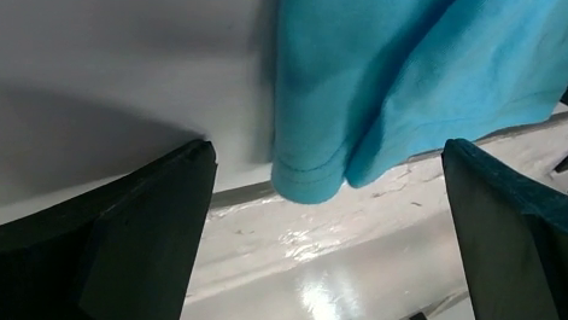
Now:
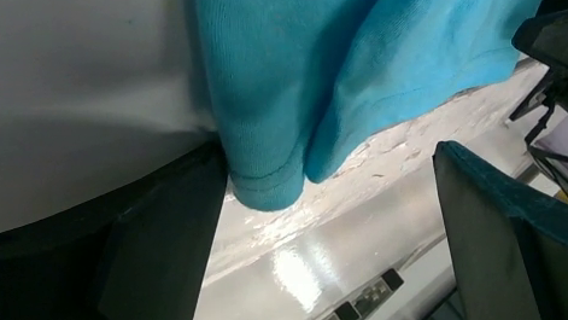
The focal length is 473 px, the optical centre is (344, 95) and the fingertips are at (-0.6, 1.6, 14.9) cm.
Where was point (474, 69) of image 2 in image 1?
[516, 109]
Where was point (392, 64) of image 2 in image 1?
[437, 90]
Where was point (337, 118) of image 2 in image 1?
[381, 131]
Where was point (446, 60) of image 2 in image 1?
[489, 96]
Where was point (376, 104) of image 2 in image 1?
[420, 127]
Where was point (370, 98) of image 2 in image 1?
[414, 119]
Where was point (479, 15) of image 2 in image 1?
[522, 57]
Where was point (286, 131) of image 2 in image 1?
[332, 133]
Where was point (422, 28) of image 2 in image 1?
[468, 60]
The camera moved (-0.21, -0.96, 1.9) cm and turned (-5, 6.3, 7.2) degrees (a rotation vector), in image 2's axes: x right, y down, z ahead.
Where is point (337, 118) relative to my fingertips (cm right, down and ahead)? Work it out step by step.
Same point in image 1: (381, 131)
Lens distortion: small
Corrected for the turn = (381, 131) rotated by (5, -6.3, -7.2) degrees = (331, 88)
Parallax in y = 88 - 118 = -30 px
Pixels from centre = 88 - 95 = -7 px
Depth = (focal length · move down - pixels from centre · move ahead) / parallax = (473 · (-0.96) - (-7) · 1.9) / (-30) = (-454.08 - (-13.3)) / (-30) = -440.78 / (-30) = 14.7 cm
Right of the camera = (x - centre x) · depth / focal length = (337 - 344) · 14.7 / 473 = -0.2 cm
Down from the camera = (y - centre y) · depth / focal length = (118 - 95) · 14.7 / 473 = 0.7 cm
From the fingertips = (right, down, depth) - fingertips = (-0.2, 0.7, 14.7) - (-0.6, 1.6, 14.9) = (0.4, -0.9, -0.2) cm
Is that point where the fingertips would close? maybe
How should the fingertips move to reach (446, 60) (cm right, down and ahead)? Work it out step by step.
Same point in image 1: (489, 96)
Lens distortion: small
Corrected for the turn = (489, 96) rotated by (5, -6.3, -7.2) degrees = (431, 41)
Parallax in y = 41 - 60 = -19 px
Pixels from centre = 41 - 95 = -54 px
Depth = (focal length · move down - pixels from centre · move ahead) / parallax = (473 · (-0.96) - (-54) · 1.9) / (-19) = (-454.08 - (-102.6)) / (-19) = -351.48 / (-19) = 18.5 cm
Right of the camera = (x - centre x) · depth / focal length = (446 - 344) · 18.5 / 473 = 4.0 cm
Down from the camera = (y - centre y) · depth / focal length = (60 - 95) · 18.5 / 473 = -1.4 cm
From the fingertips = (right, down, depth) - fingertips = (4.0, -1.4, 18.5) - (-0.6, 1.6, 14.9) = (4.6, -3.0, 3.6) cm
Is that point where the fingertips would close? no
